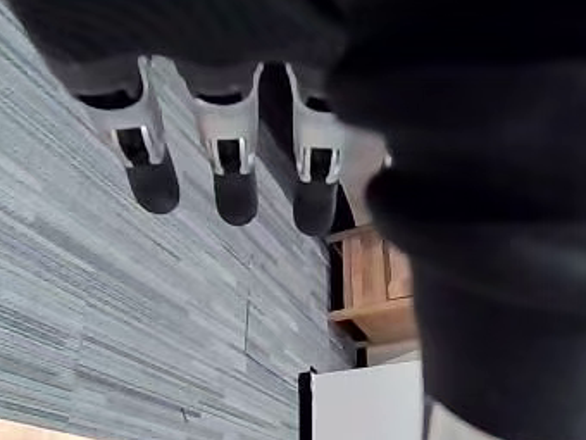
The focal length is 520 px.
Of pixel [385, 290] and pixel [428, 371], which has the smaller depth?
Pixel [428, 371], by the look of it.
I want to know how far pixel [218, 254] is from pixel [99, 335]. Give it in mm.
~521 mm
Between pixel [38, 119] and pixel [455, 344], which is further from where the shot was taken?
Pixel [38, 119] is more distant.
